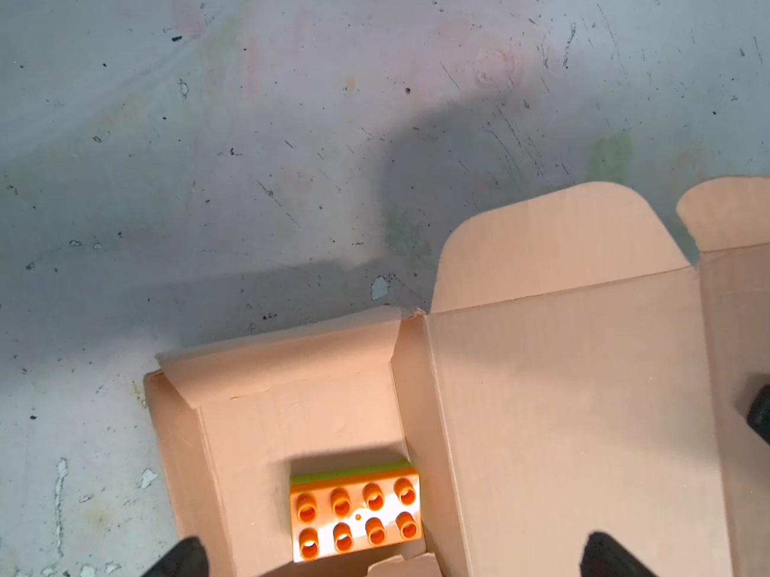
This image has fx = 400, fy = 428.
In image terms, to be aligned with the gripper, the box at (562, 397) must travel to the left.
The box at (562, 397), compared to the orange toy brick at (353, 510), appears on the right side in the image.
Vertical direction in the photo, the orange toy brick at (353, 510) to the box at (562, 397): up.
